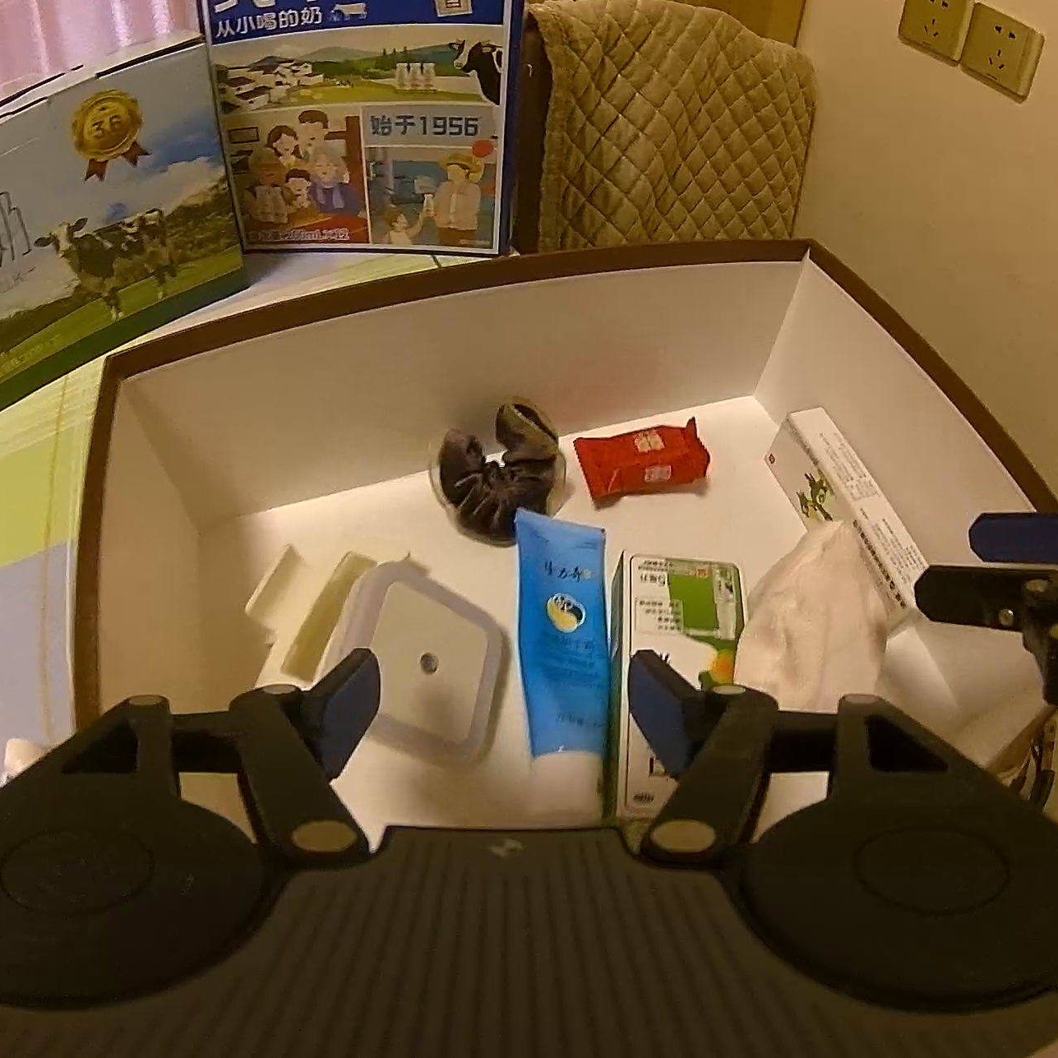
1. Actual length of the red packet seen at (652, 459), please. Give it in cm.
My estimate is 6.5 centimetres.
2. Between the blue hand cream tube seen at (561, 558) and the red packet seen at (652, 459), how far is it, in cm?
About 6.9 centimetres.
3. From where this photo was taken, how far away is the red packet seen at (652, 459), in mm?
Approximately 298 millimetres.
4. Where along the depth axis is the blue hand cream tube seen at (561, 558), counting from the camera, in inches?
Roughly 11.1 inches.
